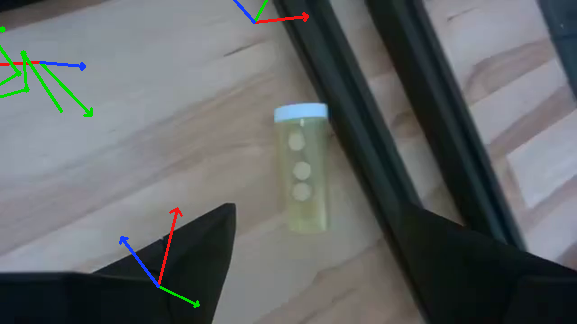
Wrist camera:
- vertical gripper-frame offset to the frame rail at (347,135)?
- 1.3 cm up in the wrist view.
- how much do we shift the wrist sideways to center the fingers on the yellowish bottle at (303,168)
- Approximately 0.3 cm left.
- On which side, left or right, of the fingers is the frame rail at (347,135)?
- Confirmed: right.
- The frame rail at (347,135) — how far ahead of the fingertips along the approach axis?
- That'd be 6.1 cm.
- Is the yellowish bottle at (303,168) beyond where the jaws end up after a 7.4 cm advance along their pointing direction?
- nope
